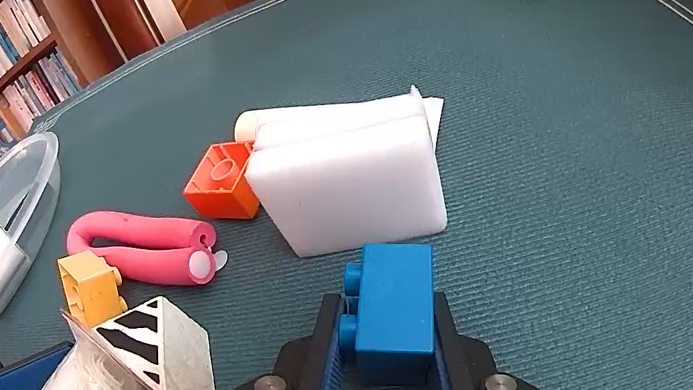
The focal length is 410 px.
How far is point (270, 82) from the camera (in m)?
0.270
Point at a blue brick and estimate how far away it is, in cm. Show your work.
Position in the image: (395, 311)
Opposite edges: (357, 315), (433, 313)
Span in pixels = sqrt((433 - 357)**2 + (315 - 313)**2) = 76 px
Actual span ~ 1.9 cm
Distance from the camera = focal length * actual span / span in pixels = 410 * 1.9 / 76 = 10.2 cm
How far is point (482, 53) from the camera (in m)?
0.220
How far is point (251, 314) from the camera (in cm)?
14.7
